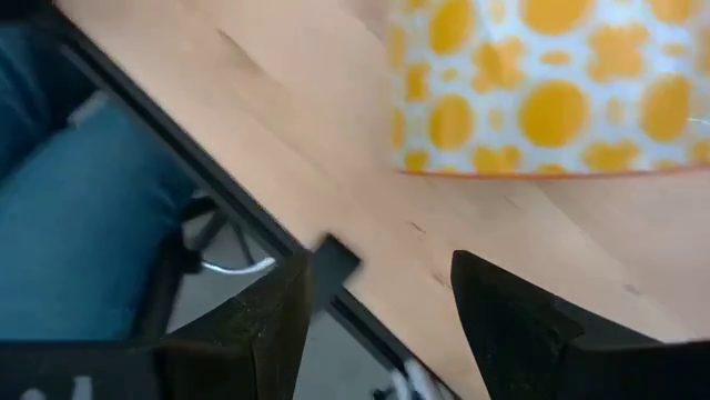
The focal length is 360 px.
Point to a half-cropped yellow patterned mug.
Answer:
(555, 82)

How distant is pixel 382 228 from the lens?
0.591 feet

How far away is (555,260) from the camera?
161 mm

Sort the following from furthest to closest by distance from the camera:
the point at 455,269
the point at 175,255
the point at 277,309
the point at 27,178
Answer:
1. the point at 175,255
2. the point at 27,178
3. the point at 455,269
4. the point at 277,309

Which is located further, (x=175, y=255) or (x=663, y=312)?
(x=175, y=255)

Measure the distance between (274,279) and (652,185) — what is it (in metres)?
0.15

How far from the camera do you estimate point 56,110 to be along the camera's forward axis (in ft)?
1.32

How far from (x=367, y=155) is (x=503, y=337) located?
0.363 feet

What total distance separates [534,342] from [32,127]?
1.736 feet

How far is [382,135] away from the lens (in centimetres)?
16.7

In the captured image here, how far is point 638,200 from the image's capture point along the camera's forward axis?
0.14 metres

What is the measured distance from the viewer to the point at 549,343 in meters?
0.06

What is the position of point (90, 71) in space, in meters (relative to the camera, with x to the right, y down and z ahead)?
(-0.152, -0.075, 0.205)

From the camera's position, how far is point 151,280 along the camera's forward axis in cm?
48.2

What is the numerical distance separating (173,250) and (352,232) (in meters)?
0.41

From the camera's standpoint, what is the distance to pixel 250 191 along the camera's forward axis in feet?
0.64

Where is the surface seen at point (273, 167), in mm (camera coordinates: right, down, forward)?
(-42, -18, 188)
